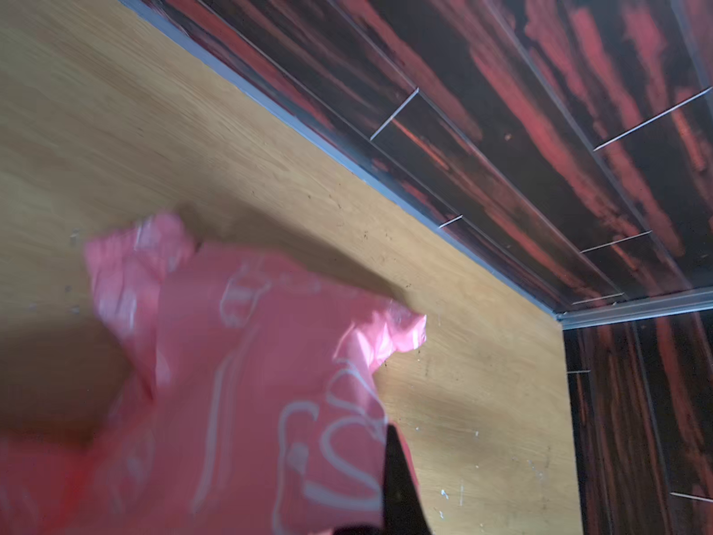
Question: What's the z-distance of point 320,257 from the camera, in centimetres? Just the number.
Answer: 42.6

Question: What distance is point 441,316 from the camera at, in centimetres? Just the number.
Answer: 54.9

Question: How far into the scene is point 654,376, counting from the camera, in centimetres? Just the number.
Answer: 61.8

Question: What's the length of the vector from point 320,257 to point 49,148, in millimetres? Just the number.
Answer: 285

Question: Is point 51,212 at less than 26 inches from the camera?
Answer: Yes.

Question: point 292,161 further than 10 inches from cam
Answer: Yes.

